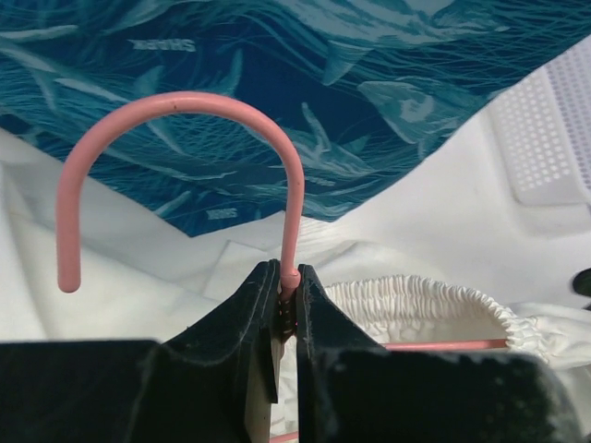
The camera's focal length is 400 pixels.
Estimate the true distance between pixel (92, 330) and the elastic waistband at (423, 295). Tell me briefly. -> 22.3 centimeters
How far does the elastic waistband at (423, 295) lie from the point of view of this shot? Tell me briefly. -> 19.8 centimeters.
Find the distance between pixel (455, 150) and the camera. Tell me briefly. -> Roughly 53.9 centimeters from the viewpoint.
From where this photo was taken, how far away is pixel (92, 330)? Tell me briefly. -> Depth: 27.8 centimeters.
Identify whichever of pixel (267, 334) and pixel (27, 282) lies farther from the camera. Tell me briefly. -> I'd go with pixel (27, 282).
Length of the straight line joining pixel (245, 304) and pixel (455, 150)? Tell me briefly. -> About 51.0 centimeters, straight-line.
